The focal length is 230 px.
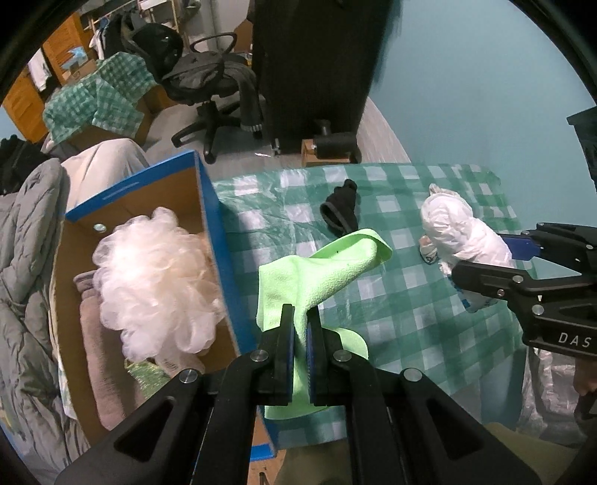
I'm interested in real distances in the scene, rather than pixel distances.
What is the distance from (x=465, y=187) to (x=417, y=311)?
0.280 m

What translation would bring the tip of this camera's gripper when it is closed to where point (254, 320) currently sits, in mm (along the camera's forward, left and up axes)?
(138, 51, -49)

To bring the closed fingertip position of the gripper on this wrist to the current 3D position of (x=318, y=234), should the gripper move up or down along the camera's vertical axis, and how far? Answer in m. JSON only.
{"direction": "up", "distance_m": 0.057}

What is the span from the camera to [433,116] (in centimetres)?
54.2

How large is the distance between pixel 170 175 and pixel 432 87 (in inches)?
29.49

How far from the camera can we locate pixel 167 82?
0.736m

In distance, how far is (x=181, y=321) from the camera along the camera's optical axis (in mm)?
164

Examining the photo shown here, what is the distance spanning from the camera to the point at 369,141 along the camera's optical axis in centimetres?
102.0

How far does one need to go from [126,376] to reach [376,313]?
12.81 inches

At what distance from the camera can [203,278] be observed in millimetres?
202

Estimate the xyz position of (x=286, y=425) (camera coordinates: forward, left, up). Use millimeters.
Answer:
(219, 13, -211)

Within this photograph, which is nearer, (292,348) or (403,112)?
(292,348)

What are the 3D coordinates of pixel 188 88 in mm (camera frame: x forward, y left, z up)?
(785, 505, 757)

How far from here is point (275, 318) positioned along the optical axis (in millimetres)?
123

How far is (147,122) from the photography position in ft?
4.347

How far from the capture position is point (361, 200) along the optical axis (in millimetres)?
334

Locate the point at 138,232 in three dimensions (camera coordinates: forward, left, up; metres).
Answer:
(0.182, 0.151, 0.018)

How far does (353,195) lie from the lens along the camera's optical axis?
300mm

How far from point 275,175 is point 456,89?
0.575 m

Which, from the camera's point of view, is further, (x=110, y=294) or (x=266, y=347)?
(x=110, y=294)

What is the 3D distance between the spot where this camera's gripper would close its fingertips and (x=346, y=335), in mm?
33

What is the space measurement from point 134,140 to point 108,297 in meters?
1.599

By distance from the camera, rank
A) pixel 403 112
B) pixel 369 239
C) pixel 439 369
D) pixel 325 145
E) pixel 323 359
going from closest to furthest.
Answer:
pixel 323 359, pixel 369 239, pixel 439 369, pixel 403 112, pixel 325 145

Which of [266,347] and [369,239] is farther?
[369,239]

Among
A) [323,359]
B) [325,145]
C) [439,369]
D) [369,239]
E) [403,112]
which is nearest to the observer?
[323,359]

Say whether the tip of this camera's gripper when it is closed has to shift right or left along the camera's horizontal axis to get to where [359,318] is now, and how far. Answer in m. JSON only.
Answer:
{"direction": "right", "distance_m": 0.078}

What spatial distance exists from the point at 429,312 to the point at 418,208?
166 millimetres
